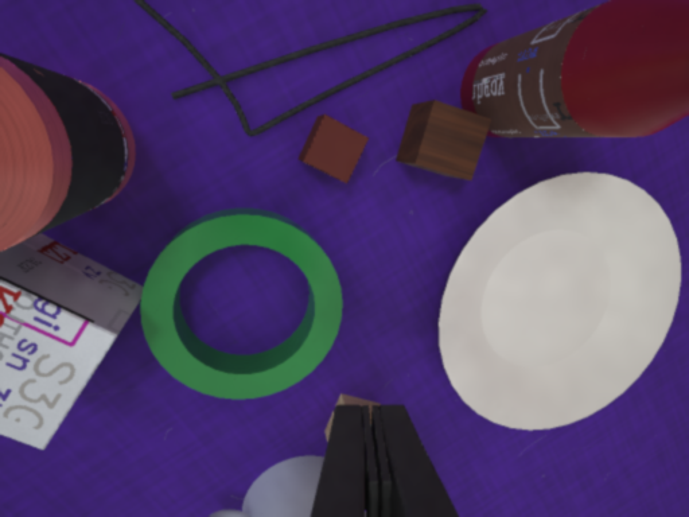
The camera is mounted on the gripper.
- The block seen at column 333, row 148 vs the bottle seen at column 587, row 74: is the first one nearer the camera?
- no
- How far is the box seen at column 53, row 331 from where the picture was taken?
- Roughly 18.3 centimetres.
- Tell me the distance from the camera to the plate seen at column 560, row 300.
- About 30.9 centimetres.
- From this vantage point, how far off is point column 284, row 77?
- Point column 284, row 77 sits about 23.6 centimetres away.
